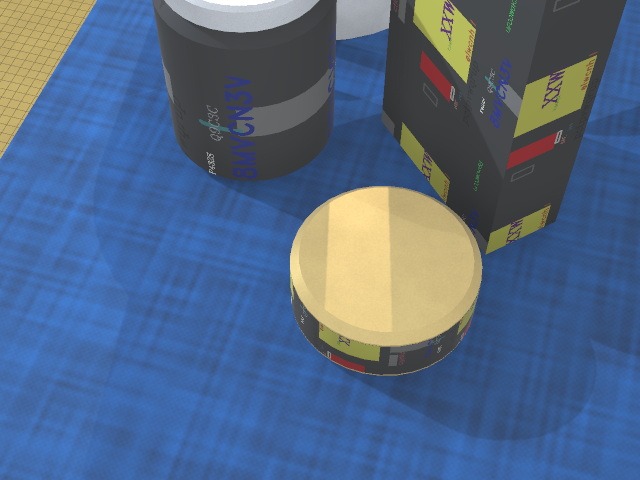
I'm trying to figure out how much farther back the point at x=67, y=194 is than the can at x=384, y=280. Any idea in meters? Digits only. 0.070
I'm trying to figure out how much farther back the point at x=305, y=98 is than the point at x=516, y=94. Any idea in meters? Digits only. 0.071
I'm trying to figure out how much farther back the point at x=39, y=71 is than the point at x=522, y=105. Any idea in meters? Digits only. 1.400
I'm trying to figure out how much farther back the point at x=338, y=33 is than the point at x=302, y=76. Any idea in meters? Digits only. 0.109
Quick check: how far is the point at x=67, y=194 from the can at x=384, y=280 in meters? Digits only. 0.174
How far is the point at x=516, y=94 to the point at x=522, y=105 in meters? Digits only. 0.005
